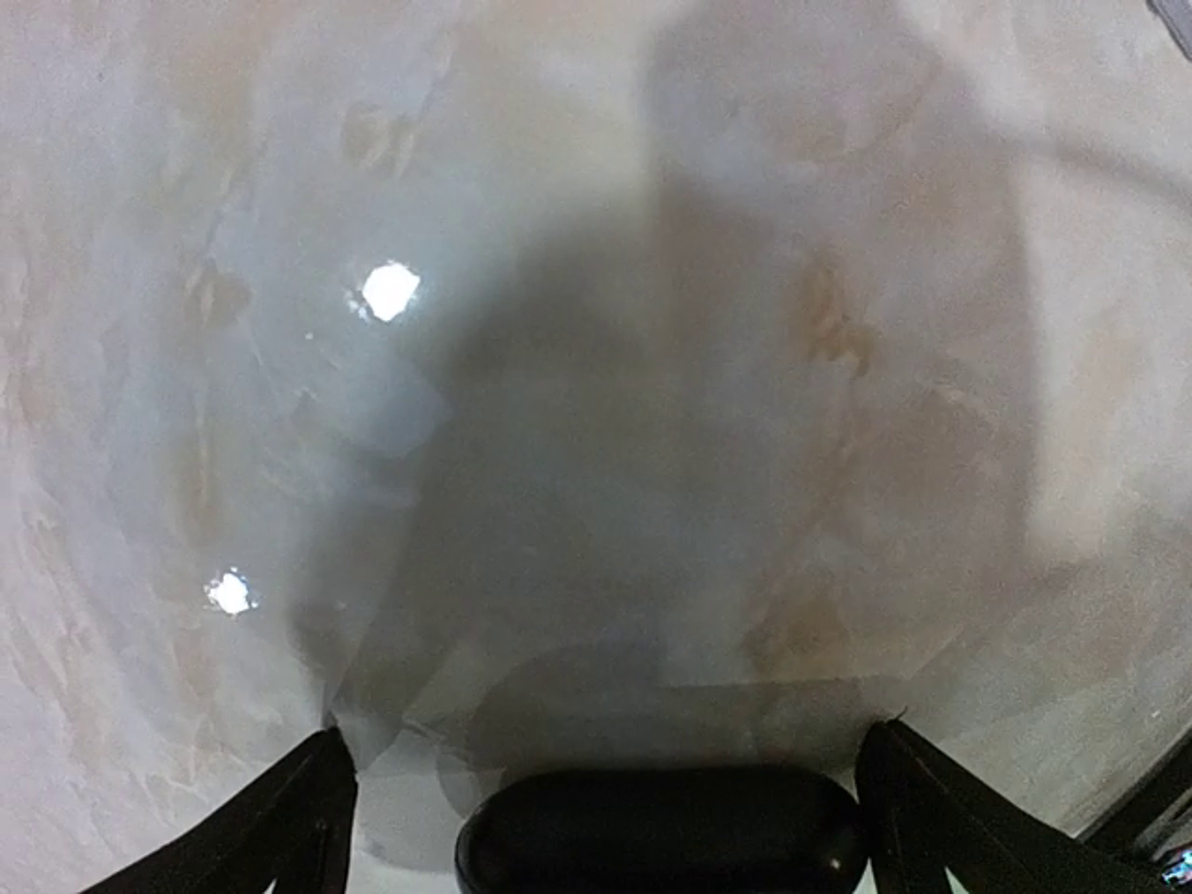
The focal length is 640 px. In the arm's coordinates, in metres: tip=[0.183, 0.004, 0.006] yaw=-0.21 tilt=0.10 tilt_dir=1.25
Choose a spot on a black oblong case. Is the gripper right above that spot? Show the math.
Black oblong case: pixel (662, 848)
Where the gripper would land: (606, 772)
Gap right in the image ≈ 0.008 m
Gap up in the image ≈ -0.001 m
Image right, in the arm's axes = (cos(yaw), sin(yaw)) = (cos(-0.21), sin(-0.21)) = (0.978, -0.208)
Image up, in the arm's axes = (-sin(yaw), cos(yaw)) = (0.208, 0.978)
Move = gap right × image right + gap up × image up = 0.008 × (0.978, -0.208) + (-0.001) × (0.208, 0.978) = (0.008, -0.003) m
Target = tip + move = (0.183, 0.004) + (0.008, -0.003) = (0.191, 0.001) m
Distance to move = √(0.008² + (-0.003)²) = 0.009 m
Lined up (within 0.02 m)? 0.009 < 0.02, so yes
